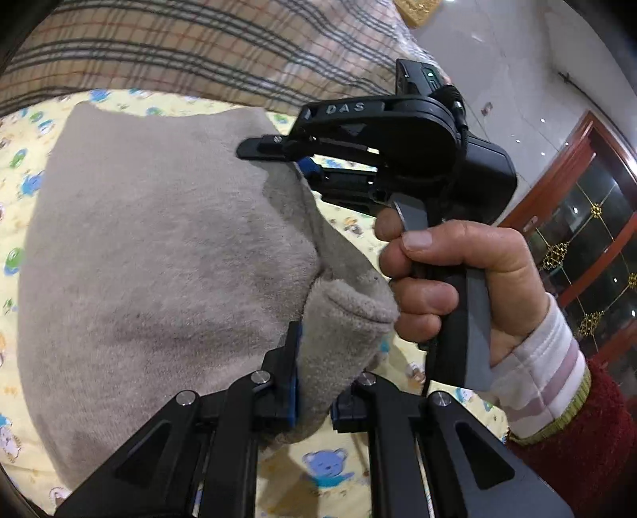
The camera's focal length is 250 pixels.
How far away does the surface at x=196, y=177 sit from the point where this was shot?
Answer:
16.3 cm
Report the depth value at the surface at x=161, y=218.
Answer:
14.1 cm
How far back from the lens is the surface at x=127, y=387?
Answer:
8.6 cm
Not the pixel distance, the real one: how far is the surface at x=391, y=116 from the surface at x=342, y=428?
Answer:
11.9 cm
